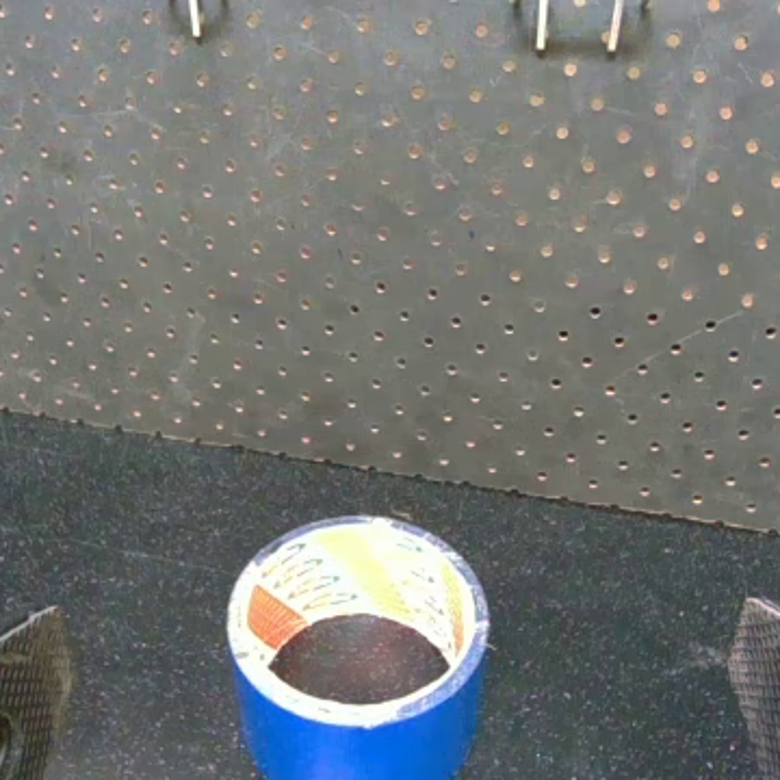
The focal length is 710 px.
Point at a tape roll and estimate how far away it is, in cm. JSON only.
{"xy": [356, 564], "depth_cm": 28.9}
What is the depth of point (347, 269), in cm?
35.0
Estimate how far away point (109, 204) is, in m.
0.367
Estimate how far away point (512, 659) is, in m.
0.285
